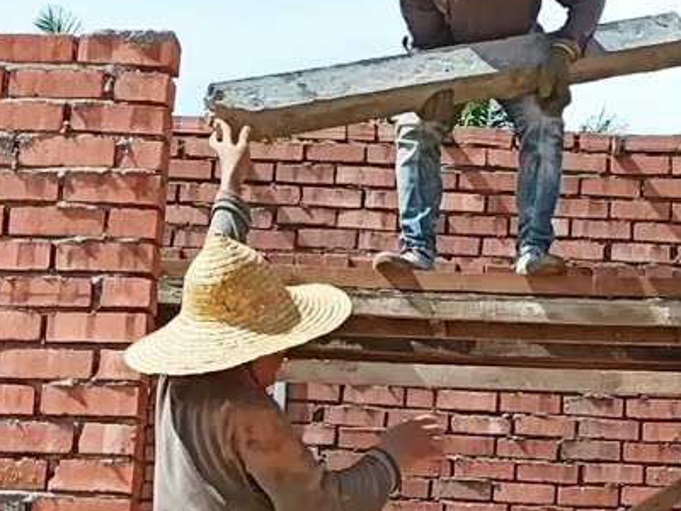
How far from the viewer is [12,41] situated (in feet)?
16.4

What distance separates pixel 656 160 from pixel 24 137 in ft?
10.9

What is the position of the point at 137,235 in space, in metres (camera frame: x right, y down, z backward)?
(-0.50, -0.05, -4.84)

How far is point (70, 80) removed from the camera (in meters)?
4.96

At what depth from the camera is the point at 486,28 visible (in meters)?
5.04

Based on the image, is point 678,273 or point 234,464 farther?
point 678,273

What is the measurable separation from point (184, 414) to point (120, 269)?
0.92 meters

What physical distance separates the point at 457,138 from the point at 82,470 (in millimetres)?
3212

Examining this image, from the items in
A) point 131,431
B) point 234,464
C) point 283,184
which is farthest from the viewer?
point 283,184

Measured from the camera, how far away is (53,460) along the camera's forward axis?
15.5ft

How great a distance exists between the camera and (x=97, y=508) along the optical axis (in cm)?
468

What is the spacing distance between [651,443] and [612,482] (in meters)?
0.24

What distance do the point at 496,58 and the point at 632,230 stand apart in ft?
9.29

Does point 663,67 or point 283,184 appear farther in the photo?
point 283,184

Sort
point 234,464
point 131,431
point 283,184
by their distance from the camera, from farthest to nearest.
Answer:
point 283,184
point 131,431
point 234,464

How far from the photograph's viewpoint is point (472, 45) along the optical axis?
4.95 metres

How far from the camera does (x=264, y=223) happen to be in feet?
24.9

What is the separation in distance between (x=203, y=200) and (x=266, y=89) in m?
2.54

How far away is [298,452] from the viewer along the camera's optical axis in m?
3.86

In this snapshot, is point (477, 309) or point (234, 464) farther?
point (477, 309)

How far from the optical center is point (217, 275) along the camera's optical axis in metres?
4.06

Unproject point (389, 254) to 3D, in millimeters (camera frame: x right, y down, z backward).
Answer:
(126, -2, -4917)

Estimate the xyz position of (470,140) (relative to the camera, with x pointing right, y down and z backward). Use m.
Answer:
(0.52, -0.46, -7.61)
